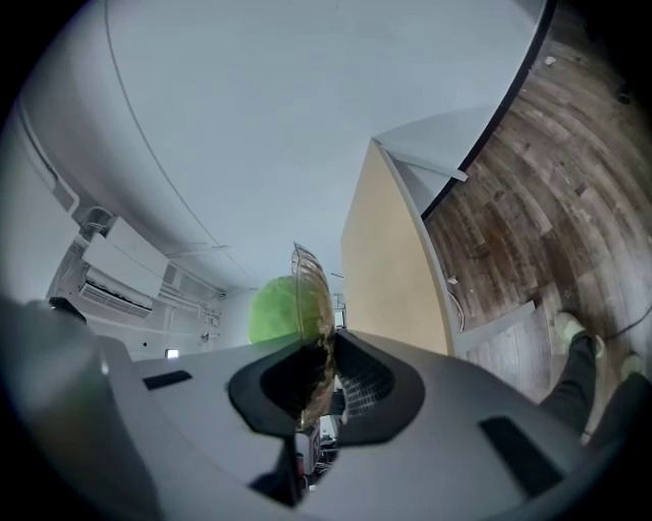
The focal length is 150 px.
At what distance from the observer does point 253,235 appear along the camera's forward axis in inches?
57.93

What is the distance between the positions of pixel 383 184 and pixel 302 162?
1.717 ft

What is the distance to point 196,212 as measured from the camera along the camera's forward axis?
1.078m

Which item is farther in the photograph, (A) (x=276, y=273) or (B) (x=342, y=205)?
(A) (x=276, y=273)

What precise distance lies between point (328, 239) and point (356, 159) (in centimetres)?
90.4

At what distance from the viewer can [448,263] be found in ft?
3.111

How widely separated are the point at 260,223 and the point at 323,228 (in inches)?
23.05

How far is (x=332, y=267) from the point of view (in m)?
2.268

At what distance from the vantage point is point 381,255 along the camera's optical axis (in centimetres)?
63.2

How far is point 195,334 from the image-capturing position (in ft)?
7.086

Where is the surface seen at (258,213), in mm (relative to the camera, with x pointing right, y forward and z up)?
(-589, 1191, 378)

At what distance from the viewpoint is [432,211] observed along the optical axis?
1082 mm

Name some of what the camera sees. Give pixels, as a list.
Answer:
- cabbage (277, 312)

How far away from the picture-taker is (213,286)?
111.13 inches

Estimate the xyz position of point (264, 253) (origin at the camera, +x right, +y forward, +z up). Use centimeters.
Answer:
(-80.3, 183.1, 5.5)

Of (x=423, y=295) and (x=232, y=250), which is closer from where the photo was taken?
(x=423, y=295)

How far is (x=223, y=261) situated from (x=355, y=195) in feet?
6.589

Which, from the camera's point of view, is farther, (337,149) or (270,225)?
(270,225)
